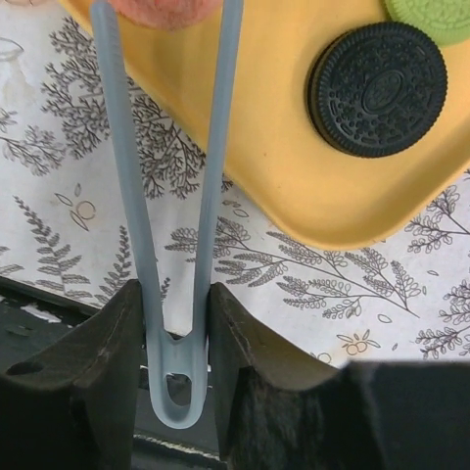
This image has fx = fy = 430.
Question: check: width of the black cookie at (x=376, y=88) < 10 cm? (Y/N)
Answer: Y

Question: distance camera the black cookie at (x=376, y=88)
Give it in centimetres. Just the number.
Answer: 14.4

